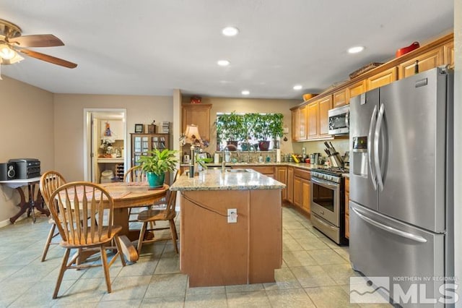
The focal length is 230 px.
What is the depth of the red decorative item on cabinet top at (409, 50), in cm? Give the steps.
Opposite edges: (396, 54), (419, 43)
True size ~ 26.6 cm
Apparent size = sqrt((419 - 396)**2 + (54 - 43)**2) = 25 px
Distance = focal length * true size / apparent size = 230 * 26.6 / 25 = 244.7 cm
